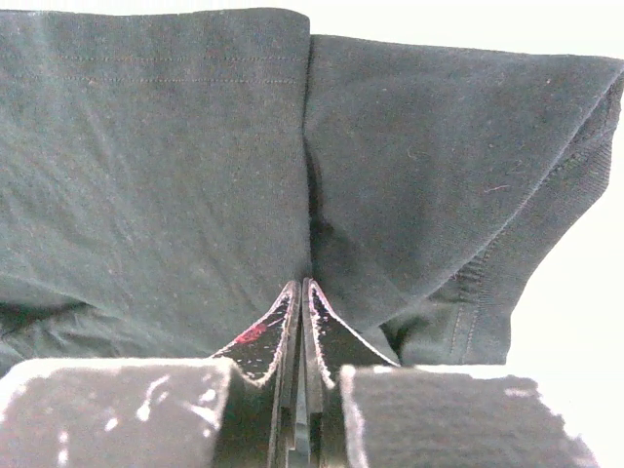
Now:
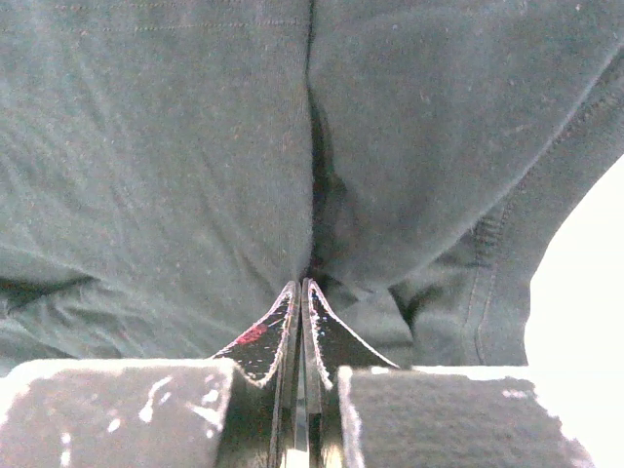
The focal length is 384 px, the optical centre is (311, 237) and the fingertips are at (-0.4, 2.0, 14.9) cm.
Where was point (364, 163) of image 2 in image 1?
[354, 209]
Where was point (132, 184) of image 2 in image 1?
[131, 218]
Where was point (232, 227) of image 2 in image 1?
[230, 262]
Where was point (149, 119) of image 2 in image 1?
[151, 160]
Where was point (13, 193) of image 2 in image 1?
[12, 224]
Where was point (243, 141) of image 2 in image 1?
[242, 185]
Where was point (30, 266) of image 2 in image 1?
[26, 292]
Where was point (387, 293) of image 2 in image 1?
[376, 328]
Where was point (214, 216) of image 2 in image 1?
[213, 251]
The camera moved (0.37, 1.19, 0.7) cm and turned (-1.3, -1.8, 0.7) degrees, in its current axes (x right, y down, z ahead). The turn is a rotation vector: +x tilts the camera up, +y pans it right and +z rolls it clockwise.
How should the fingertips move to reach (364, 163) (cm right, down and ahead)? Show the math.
Match in image 1: (354, 209)
Lens distortion: small
With the camera's turn undone = (354, 209) rotated by (1.3, 1.8, -0.7) degrees = (366, 199)
Disparity in y = 199 − 163 = 36 px
Pixels from centre = 199 − 237 = -38 px
Depth = (focal length × move down − pixels from centre × move ahead) / disparity = (384 × 1.19 − (-38) × 0.7) / 36 = (456.96 − (-26.6)) / 36 = 483.56 / 36 = 13.4 cm
Right of the camera = (x − centre x) × depth / focal length = (364 − 311) × 13.4 / 384 = 1.8 cm
Down from the camera = (y − centre y) × depth / focal length = (163 − 237) × 13.4 / 384 = -2.6 cm
Offset = (right, down, depth) − fingertips = (1.8, -2.6, 13.4) − (-0.4, 2.0, 14.9) = (2.2, -4.6, -1.5) cm
Between the fingers? no
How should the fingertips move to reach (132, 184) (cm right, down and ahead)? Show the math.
Match in image 1: (131, 218)
Lens distortion: small
With the camera's turn undone = (131, 218) rotated by (1.3, 1.8, -0.7) degrees = (145, 212)
Disparity in y = 212 − 184 = 28 px
Pixels from centre = 212 − 237 = -25 px
Depth = (focal length × move down − pixels from centre × move ahead) / disparity = (384 × 1.19 − (-25) × 0.7) / 28 = (456.96 − (-17.5)) / 28 = 474.46 / 28 = 16.9 cm
Right of the camera = (x − centre x) × depth / focal length = (132 − 311) × 16.9 / 384 = -7.9 cm
Down from the camera = (y − centre y) × depth / focal length = (184 − 237) × 16.9 / 384 = -2.3 cm
Offset = (right, down, depth) − fingertips = (-7.9, -2.3, 16.9) − (-0.4, 2.0, 14.9) = (-7.5, -4.3, 2.0) cm
Between the fingers? no
